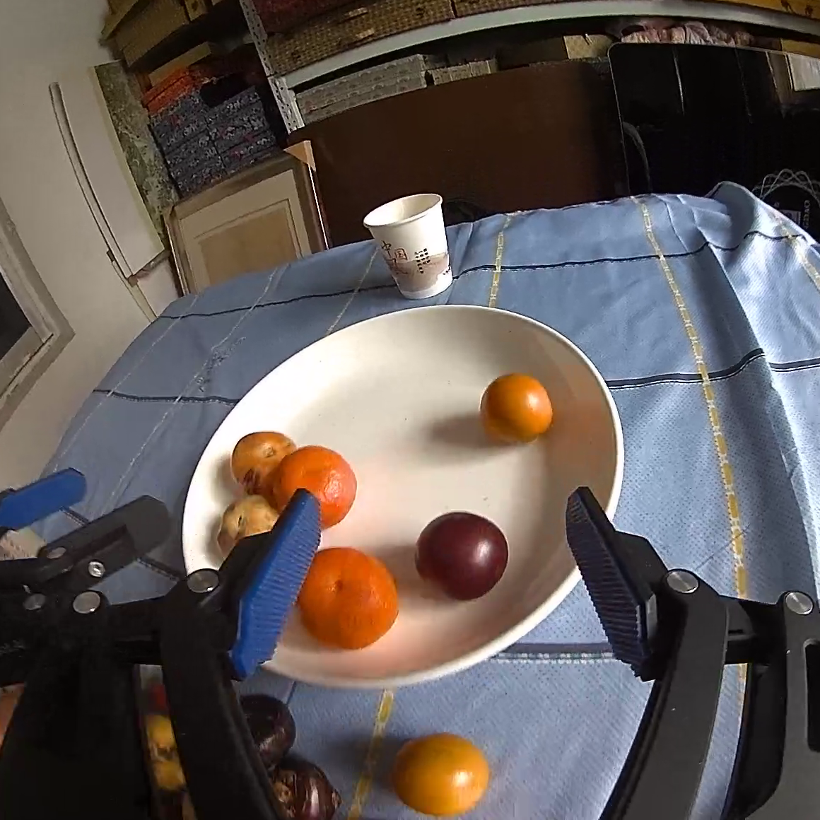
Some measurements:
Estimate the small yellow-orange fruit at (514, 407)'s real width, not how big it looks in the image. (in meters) 0.038 meters
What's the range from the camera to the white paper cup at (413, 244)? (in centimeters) 36.5 centimeters
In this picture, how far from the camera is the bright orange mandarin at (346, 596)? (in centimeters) 15.6 centimeters
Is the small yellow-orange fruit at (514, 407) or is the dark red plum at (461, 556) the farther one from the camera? The small yellow-orange fruit
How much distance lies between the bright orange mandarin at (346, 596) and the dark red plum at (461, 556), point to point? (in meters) 0.050 meters
